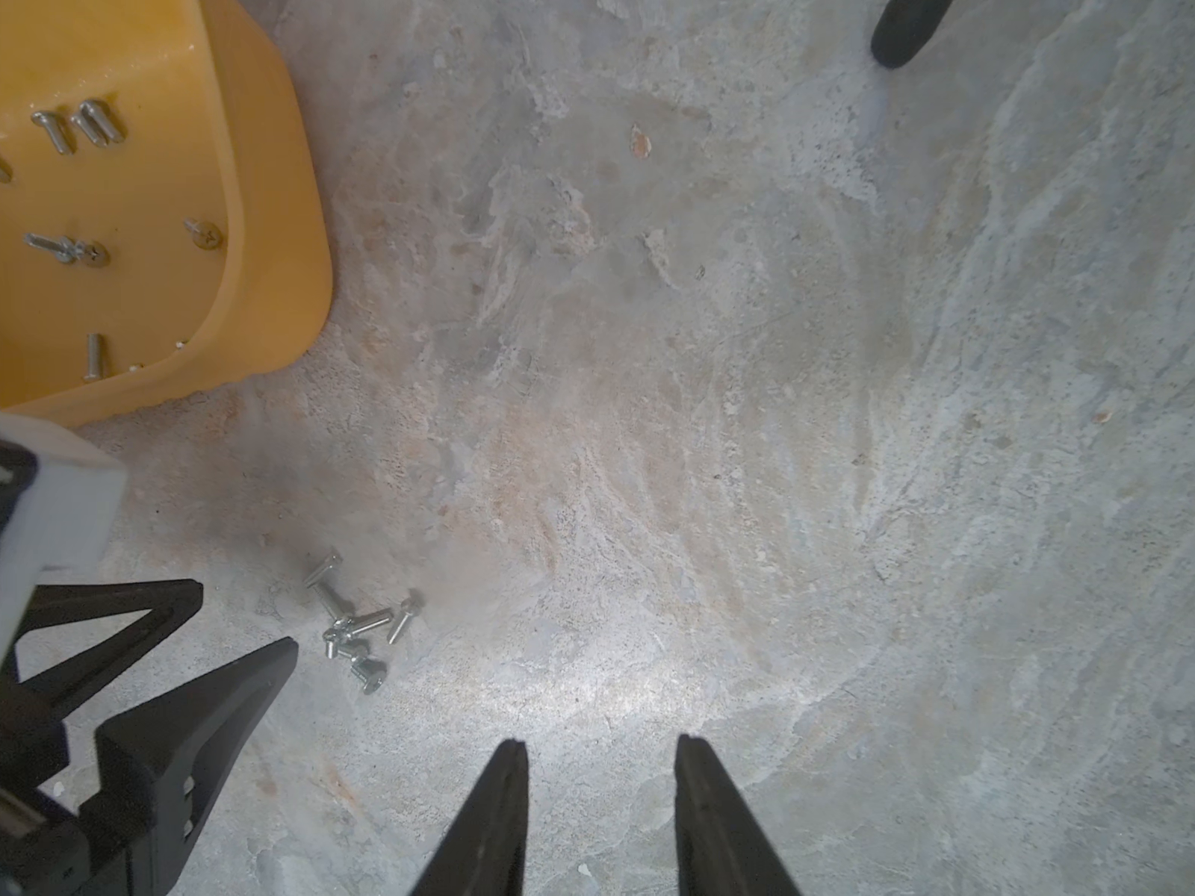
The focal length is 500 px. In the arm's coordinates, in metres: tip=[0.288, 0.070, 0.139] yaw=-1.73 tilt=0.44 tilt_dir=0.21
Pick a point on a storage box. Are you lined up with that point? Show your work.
Storage box: at (271, 232)
Spot straight below the gripper: (653, 579)
Offset right in the picture ≈ -0.135 m
Offset up in the picture ≈ 0.126 m
Picture right, in the arm's axes = (cos(yaw), sin(yaw)) = (cos(-1.73), sin(-1.73)) = (-0.159, -0.987)
Picture up, in the arm's axes = (-sin(yaw), cos(yaw)) = (0.987, -0.159)
Move = offset right · picture right + offset up · picture up = -0.135 · (-0.159, -0.987) + 0.126 · (0.987, -0.159) = (0.146, 0.113) m
New position = tip + move = (0.288, 0.070) + (0.146, 0.113) = (0.434, 0.183) m
Length of the move = √(0.146² + 0.113²) = 0.185 m
Lined up (within 0.02 m)? 0.185 ≥ 0.02, so no
